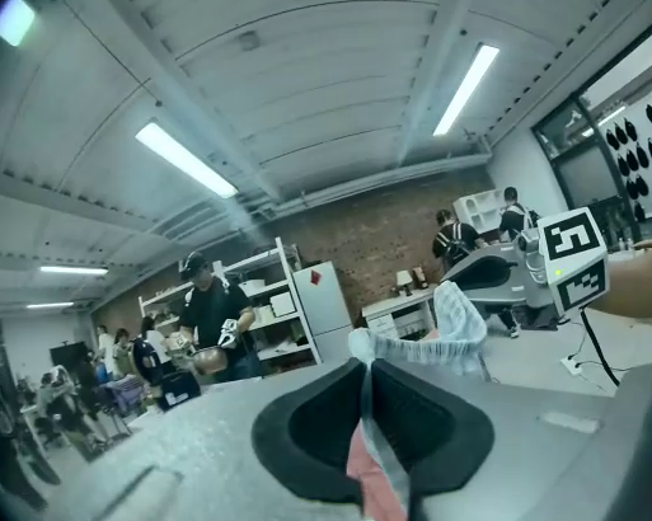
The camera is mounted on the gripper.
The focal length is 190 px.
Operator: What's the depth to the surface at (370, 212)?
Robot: 117.4 in
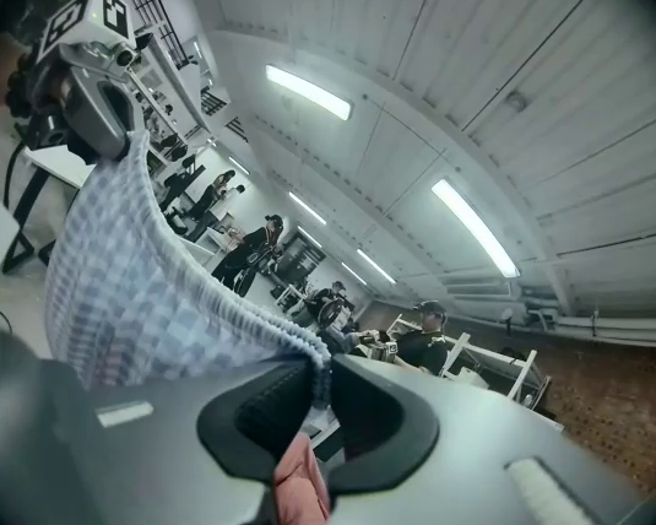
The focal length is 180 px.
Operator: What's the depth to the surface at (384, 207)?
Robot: 114.8 in
